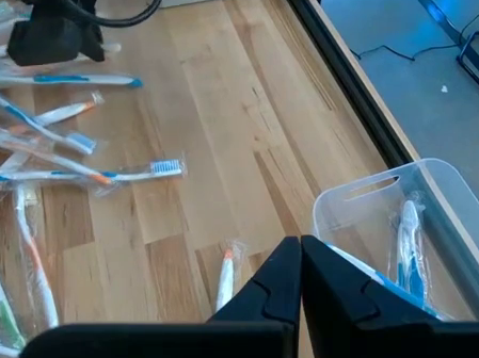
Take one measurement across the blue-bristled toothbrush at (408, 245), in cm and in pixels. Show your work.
True size ≈ 8.9 cm
Endpoints: (404, 203), (413, 294)
Apparent size = √((413 - 404)² + (294 - 203)²) = 91 px
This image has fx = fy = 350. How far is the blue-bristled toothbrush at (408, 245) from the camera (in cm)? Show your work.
Distance from the camera = focal length × true size / apparent size = 350 × 8.9 / 91 = 34.2 cm
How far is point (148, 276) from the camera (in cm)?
31.8
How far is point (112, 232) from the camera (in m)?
0.335
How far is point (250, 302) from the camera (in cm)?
6.3
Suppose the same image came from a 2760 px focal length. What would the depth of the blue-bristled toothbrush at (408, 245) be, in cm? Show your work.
Distance from the camera = focal length × true size / apparent size = 2760 × 8.9 / 91 = 269.9 cm
